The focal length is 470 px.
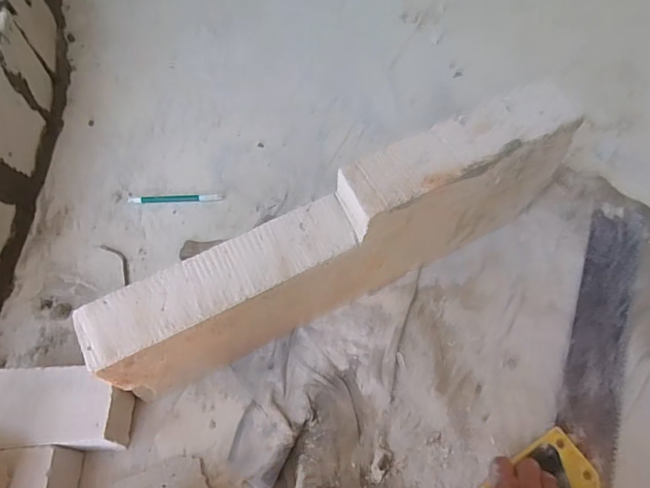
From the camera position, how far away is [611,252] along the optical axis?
0.661 metres

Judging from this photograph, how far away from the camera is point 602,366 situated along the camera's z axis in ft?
1.896

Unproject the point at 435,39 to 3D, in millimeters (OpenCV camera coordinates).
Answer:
(215, -395, 906)

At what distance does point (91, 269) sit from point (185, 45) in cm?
49.3

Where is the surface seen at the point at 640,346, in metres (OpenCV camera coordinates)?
(0.401, 0.130, 0.595)

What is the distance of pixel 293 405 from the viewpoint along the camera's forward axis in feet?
1.853

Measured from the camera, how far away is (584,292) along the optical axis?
636 mm

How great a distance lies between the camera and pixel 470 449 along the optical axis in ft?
1.788

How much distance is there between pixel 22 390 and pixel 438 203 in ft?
1.690

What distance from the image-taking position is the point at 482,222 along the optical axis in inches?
25.44

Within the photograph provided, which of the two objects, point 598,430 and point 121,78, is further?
point 121,78

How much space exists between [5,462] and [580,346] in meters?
0.668

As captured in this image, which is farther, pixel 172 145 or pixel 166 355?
pixel 172 145

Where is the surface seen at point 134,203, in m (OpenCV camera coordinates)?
(-0.300, -0.064, 0.738)

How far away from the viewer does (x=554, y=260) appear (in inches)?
25.89

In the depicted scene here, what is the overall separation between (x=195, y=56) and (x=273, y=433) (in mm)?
711

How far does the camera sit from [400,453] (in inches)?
21.38

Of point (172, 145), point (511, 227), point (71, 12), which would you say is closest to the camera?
point (511, 227)

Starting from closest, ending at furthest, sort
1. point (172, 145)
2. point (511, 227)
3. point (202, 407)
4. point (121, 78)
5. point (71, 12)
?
1. point (202, 407)
2. point (511, 227)
3. point (172, 145)
4. point (121, 78)
5. point (71, 12)

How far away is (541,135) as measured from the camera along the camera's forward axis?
515mm

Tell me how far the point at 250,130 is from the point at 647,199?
0.653 metres

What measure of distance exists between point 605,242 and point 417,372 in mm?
337
